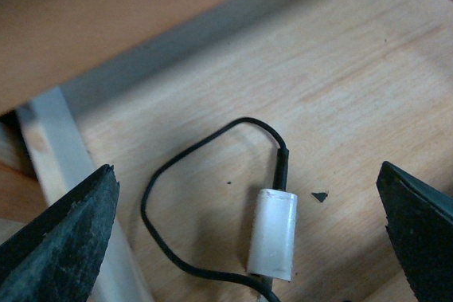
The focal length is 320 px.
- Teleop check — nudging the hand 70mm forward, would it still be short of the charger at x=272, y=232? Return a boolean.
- False
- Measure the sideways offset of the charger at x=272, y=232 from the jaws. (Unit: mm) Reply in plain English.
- Maybe 26mm to the right.
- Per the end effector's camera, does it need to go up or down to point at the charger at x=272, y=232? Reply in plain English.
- Should be down.
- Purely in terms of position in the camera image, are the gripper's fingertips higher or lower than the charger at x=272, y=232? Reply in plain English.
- In the camera image, the gripper's fingertips appear higher than the charger at x=272, y=232.
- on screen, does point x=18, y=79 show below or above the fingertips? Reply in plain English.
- In the image, point x=18, y=79 is above the fingertips.
